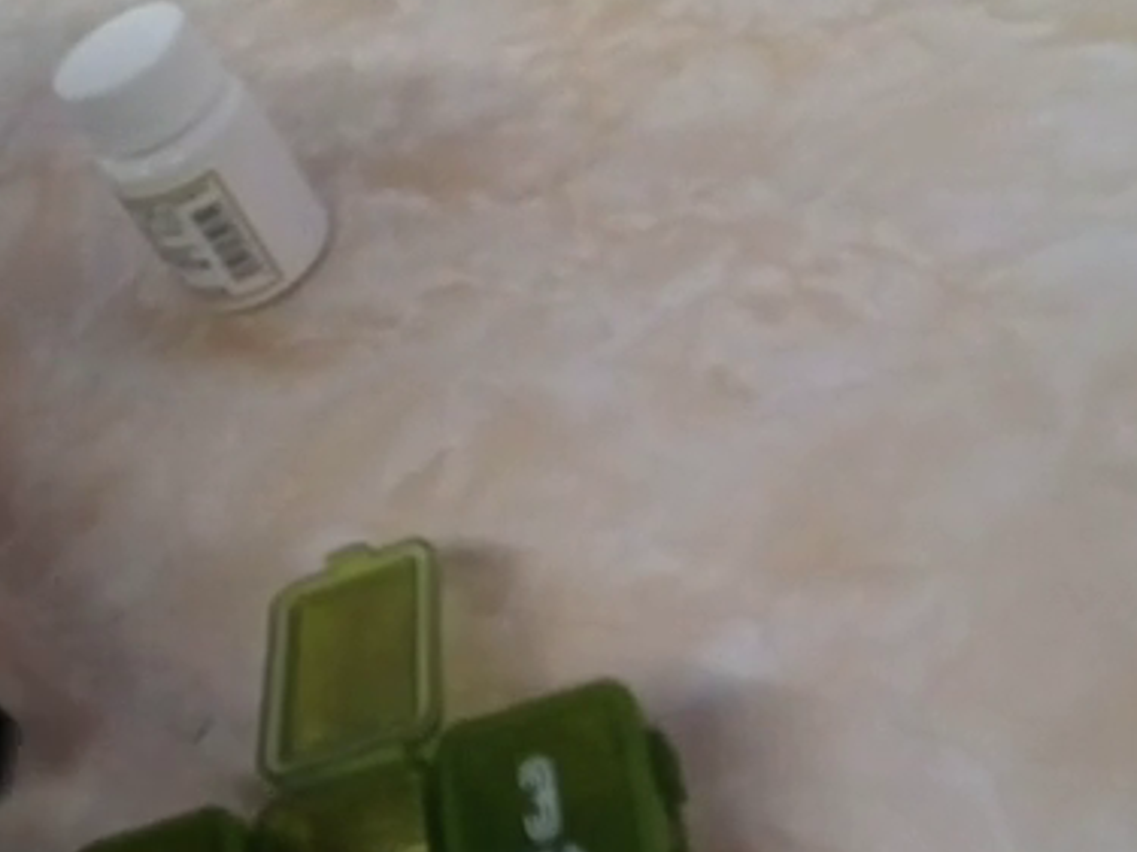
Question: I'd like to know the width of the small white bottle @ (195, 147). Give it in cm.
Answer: 3.3 cm

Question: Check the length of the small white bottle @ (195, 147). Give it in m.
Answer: 0.064 m

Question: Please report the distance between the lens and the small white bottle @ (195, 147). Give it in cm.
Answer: 27.9 cm

